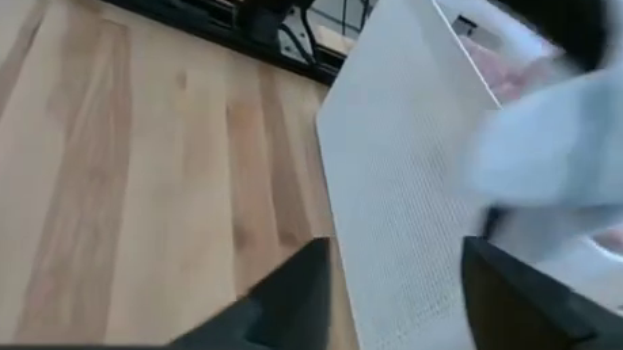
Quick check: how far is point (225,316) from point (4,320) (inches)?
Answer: Estimated: 10.5 inches.
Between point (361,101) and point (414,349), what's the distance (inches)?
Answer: Around 9.8 inches, point to point.
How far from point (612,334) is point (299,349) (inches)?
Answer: 1.8 inches or so.
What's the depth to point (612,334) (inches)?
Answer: Point (612,334) sits about 2.2 inches away.
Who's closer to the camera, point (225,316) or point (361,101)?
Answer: Going with point (225,316).
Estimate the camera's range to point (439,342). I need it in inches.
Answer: Approximately 11.9 inches.
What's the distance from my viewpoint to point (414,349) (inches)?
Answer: Approximately 12.4 inches.
